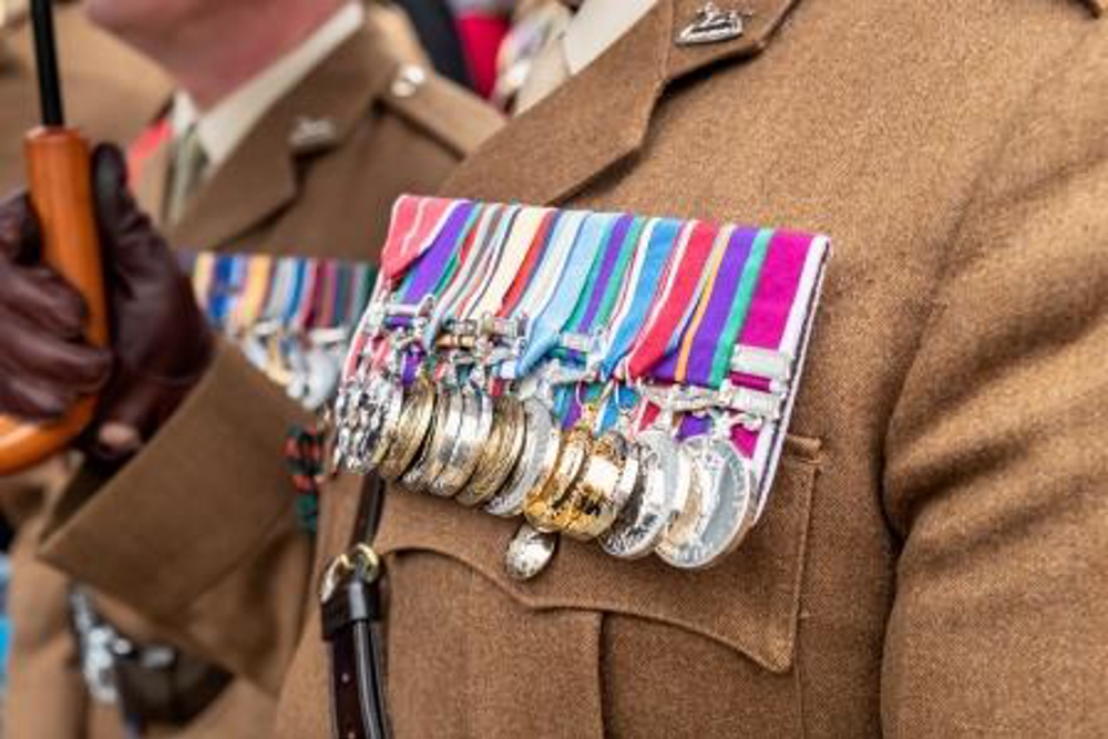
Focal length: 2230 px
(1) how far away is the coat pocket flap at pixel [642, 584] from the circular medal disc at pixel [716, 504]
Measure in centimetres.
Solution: 4 cm
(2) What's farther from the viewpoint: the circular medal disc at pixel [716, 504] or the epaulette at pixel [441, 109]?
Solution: the epaulette
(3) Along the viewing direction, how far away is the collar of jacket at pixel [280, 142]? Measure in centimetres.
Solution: 110 cm
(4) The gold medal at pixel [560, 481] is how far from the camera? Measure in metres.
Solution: 0.65 m
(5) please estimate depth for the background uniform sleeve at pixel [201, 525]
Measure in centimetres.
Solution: 95 cm
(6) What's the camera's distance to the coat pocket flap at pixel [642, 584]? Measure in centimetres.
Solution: 65 cm
